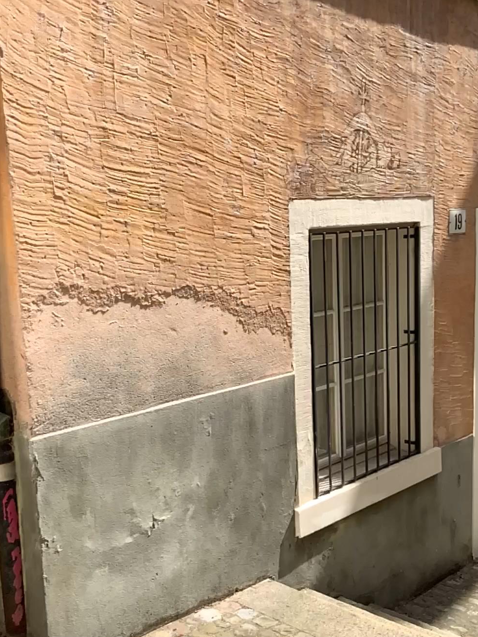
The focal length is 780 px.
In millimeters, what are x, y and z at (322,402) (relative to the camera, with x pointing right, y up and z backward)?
(494, -501, -4606)

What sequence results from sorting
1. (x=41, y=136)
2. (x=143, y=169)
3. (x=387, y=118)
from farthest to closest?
(x=387, y=118), (x=143, y=169), (x=41, y=136)

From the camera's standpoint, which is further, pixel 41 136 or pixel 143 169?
pixel 143 169

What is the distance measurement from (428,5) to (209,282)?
7.81ft

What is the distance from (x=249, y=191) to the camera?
366 centimetres

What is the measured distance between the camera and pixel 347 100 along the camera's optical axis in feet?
13.7

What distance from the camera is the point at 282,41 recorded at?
376cm

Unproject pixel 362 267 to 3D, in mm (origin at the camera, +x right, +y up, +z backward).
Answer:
(757, 310, -4806)

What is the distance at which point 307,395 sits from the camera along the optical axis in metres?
4.12

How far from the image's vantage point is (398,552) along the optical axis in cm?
483

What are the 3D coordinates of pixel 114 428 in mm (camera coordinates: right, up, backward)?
(-509, -449, -3142)

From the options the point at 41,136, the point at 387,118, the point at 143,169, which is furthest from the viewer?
the point at 387,118

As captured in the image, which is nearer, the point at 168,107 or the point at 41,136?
the point at 41,136

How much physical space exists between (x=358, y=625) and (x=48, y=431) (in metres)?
1.56

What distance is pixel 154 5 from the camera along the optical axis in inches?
125

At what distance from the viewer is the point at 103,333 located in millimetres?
3084

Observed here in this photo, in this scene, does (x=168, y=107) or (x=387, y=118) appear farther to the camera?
(x=387, y=118)

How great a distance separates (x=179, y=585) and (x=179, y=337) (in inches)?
44.4

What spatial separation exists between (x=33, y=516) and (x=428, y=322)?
2.90 m

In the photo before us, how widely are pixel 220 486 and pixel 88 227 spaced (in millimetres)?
1394

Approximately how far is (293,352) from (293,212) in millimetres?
694

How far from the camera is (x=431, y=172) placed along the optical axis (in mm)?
4853

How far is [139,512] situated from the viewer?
10.8ft
